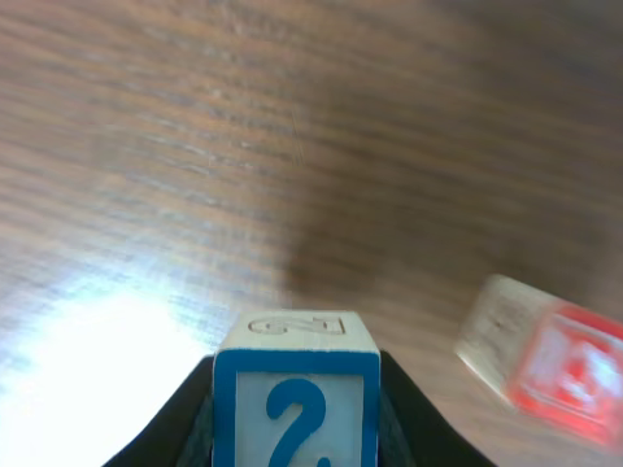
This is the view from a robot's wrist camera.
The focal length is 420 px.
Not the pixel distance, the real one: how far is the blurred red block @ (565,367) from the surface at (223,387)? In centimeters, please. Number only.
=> 8.8
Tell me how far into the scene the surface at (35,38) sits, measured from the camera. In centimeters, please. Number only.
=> 11.9
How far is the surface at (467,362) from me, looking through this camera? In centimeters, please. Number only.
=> 13.8
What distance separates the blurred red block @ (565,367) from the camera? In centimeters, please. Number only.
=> 11.1
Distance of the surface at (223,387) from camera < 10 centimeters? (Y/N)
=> Y
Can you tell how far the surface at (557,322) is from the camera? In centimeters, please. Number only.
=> 11.0
